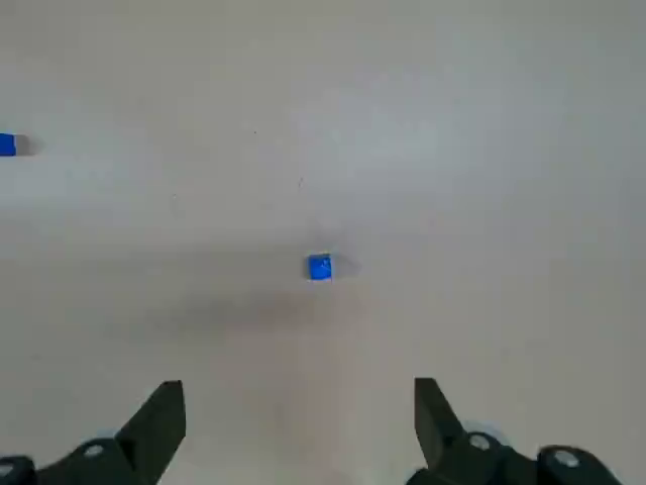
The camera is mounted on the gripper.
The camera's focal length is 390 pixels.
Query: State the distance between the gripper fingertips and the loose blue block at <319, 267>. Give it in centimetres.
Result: Straight-line range from the fingertips to the loose blue block at <319, 267>: 42.4 cm.
